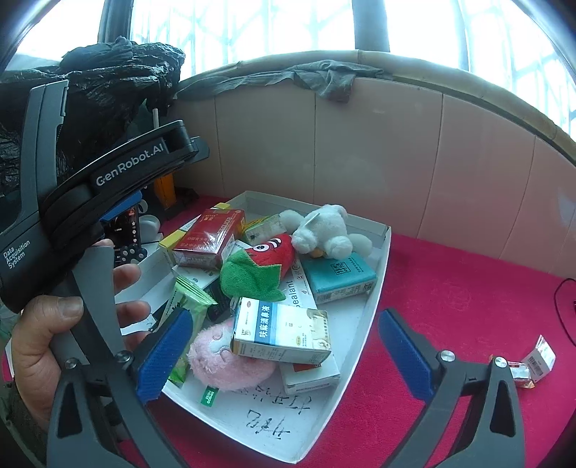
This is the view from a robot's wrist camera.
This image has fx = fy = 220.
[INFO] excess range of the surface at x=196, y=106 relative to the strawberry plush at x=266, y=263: 17 centimetres
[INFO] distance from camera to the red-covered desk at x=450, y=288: 24 centimetres
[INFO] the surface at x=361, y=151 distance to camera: 31 centimetres
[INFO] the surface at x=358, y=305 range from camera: 23 centimetres
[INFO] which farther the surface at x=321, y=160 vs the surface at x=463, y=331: the surface at x=321, y=160
